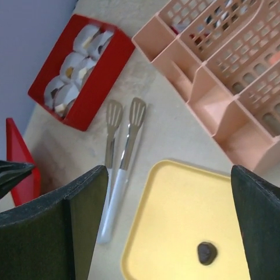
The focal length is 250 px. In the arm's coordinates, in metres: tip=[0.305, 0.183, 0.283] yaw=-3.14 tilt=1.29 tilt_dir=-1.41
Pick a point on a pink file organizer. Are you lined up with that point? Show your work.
Pink file organizer: pixel (269, 70)
Going straight down, the gripper lands at: (258, 209)
Offset right in the picture ≈ 0.050 m
Offset up in the picture ≈ 0.167 m
Picture right, in the arm's axes = (cos(yaw), sin(yaw)) = (cos(-3.14), sin(-3.14)) = (-1.000, -0.002)
Picture up, in the arm's axes = (-sin(yaw), cos(yaw)) = (0.002, -1.000)
Move = offset right · picture right + offset up · picture up = 0.050 · (-1.000, -0.002) + 0.167 · (0.002, -1.000) = (-0.050, -0.167) m
Goal = tip + move = (0.305, 0.183) + (-0.050, -0.167) = (0.255, 0.016) m
Length of the move = √((-0.050)² + (-0.167)²) = 0.174 m
Lined up (within 0.02 m)? 0.174 ≥ 0.02, so no
